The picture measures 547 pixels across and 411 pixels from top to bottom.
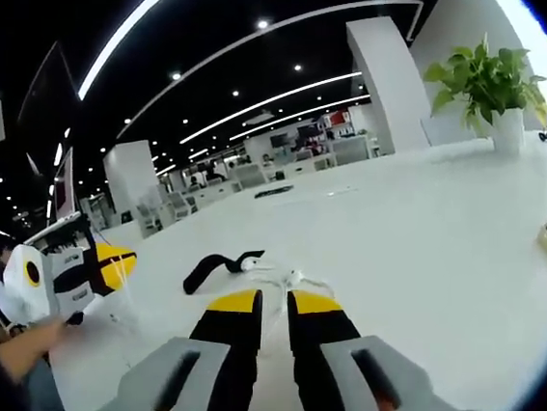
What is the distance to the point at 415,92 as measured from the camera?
1.833 metres

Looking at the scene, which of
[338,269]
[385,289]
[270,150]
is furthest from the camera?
[270,150]

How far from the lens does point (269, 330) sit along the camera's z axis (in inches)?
5.25

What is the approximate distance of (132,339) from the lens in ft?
0.448

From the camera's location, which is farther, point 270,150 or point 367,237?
point 270,150

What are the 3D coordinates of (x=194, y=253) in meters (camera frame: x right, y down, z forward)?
(-0.148, 0.090, 0.355)

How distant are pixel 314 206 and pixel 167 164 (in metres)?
5.715

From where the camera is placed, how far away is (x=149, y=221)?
3.823 meters

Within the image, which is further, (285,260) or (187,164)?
(187,164)

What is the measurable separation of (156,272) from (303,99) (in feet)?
18.015

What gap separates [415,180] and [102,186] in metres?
6.057

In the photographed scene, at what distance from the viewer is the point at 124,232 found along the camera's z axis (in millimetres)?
1678

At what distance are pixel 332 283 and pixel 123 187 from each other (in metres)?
5.077

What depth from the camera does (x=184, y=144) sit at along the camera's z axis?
5.045 meters

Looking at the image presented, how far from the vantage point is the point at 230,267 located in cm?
23.7

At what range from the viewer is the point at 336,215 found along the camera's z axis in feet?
1.097

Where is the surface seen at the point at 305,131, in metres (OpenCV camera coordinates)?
(0.811, -1.884, 4.936)

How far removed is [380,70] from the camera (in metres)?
1.920

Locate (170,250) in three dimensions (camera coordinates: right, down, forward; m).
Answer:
(-0.239, 0.104, 0.422)

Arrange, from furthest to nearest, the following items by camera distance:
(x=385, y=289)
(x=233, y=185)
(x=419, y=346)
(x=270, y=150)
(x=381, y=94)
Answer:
1. (x=270, y=150)
2. (x=233, y=185)
3. (x=381, y=94)
4. (x=385, y=289)
5. (x=419, y=346)

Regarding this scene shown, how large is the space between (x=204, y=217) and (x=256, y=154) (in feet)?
15.456

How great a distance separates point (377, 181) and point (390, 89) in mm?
2373
